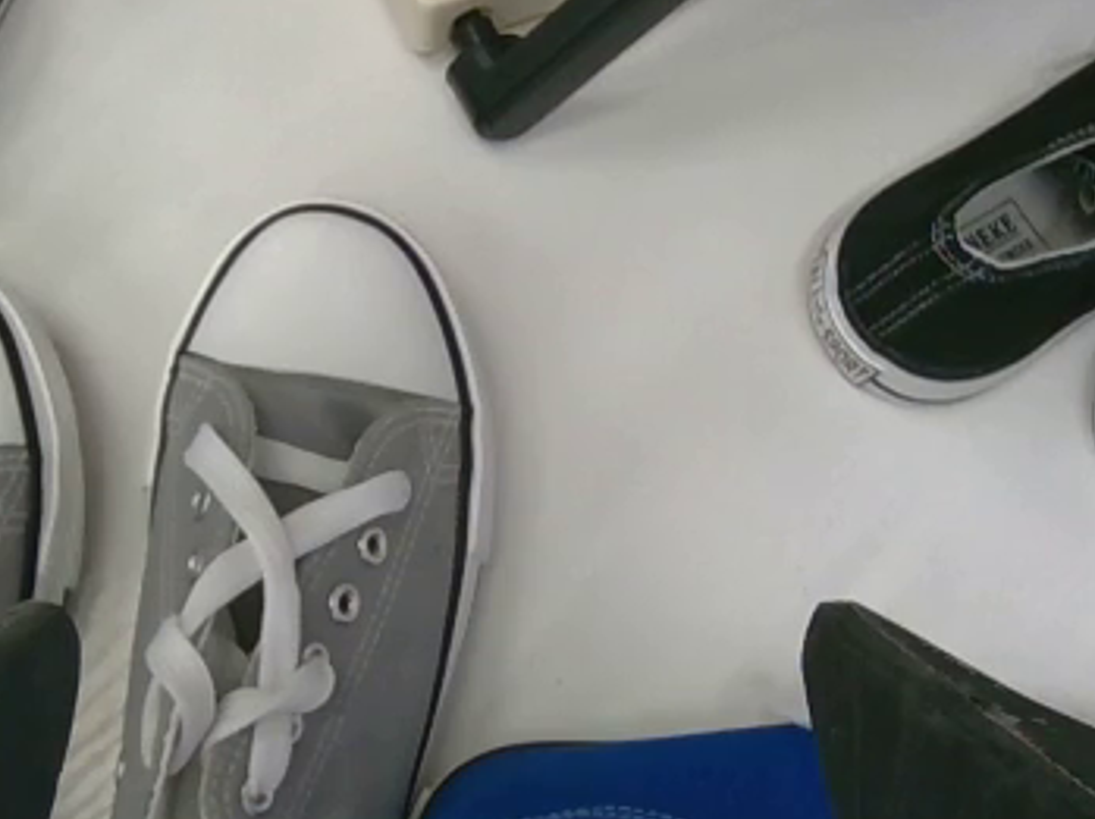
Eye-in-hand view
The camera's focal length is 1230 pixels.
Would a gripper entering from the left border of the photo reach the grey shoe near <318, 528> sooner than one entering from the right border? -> Yes.
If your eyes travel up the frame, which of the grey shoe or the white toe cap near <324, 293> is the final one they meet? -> The white toe cap.
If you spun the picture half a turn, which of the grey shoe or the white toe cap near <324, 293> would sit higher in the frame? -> The grey shoe.
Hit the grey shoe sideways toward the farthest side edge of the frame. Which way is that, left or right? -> Right.
